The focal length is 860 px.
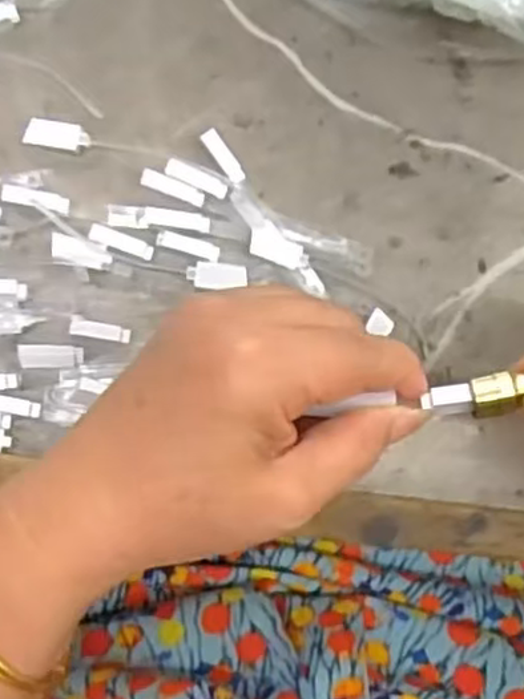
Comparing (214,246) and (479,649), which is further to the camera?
(479,649)

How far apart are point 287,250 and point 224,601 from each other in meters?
0.163

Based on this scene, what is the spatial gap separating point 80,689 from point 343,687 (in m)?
0.114

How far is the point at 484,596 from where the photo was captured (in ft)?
1.319

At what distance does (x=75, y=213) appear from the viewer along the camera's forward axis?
0.347m

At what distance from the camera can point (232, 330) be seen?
23.0cm

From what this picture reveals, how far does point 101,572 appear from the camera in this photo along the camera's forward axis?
24.2 centimetres

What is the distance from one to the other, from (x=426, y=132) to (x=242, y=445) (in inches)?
7.47

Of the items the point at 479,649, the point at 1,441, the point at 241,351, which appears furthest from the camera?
the point at 479,649

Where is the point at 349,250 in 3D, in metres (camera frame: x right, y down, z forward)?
(0.035, -0.040, 0.350)

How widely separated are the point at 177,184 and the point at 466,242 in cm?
12.1

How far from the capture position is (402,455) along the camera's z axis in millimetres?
354

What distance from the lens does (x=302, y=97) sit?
1.183 ft

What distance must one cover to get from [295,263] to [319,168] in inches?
1.68

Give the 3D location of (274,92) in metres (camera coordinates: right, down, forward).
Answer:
(0.005, -0.106, 0.360)

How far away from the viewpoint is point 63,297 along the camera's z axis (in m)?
0.346

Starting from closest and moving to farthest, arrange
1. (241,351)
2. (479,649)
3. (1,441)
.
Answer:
1. (241,351)
2. (1,441)
3. (479,649)

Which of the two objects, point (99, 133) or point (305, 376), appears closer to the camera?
point (305, 376)

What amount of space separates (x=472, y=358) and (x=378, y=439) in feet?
0.358

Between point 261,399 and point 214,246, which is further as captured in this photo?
point 214,246

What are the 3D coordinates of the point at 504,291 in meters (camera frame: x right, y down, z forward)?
(0.101, -0.024, 0.357)

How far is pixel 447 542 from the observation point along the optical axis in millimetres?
327

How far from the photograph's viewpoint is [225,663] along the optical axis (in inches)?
14.74
